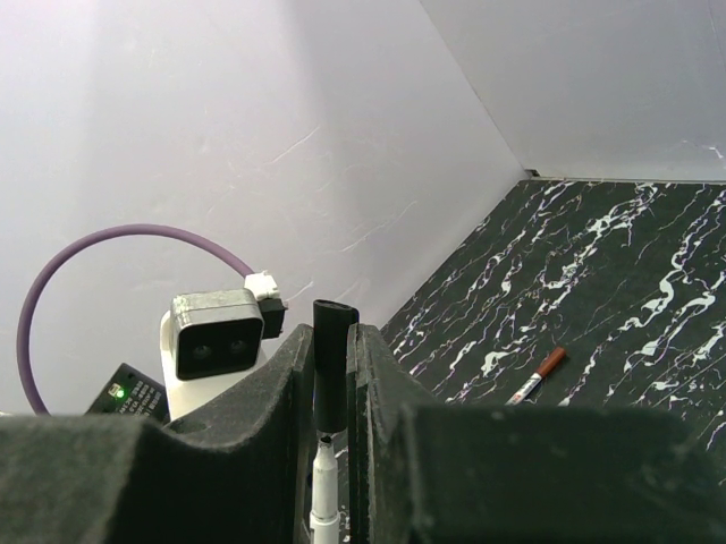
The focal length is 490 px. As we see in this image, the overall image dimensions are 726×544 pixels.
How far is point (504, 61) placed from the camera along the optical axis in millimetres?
784

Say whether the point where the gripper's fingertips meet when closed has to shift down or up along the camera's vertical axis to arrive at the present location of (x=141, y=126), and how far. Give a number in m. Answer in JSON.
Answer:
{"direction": "up", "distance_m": 0.224}

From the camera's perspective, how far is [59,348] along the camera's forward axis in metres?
0.698

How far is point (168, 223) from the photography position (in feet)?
2.383

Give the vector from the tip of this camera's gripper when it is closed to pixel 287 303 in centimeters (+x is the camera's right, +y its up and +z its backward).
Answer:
(-11.7, -3.4, -67.3)

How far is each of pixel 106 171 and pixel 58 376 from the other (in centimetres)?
30.5

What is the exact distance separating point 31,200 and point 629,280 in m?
0.776

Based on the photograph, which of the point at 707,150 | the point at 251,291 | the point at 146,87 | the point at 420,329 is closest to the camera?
the point at 251,291

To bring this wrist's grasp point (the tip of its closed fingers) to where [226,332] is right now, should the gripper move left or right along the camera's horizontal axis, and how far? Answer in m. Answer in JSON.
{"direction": "left", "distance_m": 0.059}

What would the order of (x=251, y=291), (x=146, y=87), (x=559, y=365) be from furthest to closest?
(x=146, y=87) > (x=559, y=365) > (x=251, y=291)

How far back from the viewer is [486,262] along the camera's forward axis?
80.8cm

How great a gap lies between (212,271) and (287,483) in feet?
2.384

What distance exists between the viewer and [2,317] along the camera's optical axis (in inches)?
26.11

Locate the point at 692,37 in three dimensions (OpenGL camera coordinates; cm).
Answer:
(36.5, 25.9, -54.3)

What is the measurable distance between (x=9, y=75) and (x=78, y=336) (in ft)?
1.168

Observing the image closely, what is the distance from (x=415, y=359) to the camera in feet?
2.429

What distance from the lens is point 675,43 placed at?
56.1cm

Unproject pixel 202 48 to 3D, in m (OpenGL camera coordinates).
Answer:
(-0.230, 0.320, -0.701)

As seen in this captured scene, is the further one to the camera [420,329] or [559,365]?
[420,329]

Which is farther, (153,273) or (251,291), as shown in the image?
(153,273)

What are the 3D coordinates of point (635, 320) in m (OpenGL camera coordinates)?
(0.303, -0.054, -0.544)

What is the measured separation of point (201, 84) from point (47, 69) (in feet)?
0.633

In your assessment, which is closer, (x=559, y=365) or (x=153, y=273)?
(x=559, y=365)

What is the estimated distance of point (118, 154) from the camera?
26.91 inches

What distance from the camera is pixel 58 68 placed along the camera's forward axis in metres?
0.638

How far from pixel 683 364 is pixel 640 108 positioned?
0.365 metres

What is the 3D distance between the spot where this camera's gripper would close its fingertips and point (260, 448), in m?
0.098
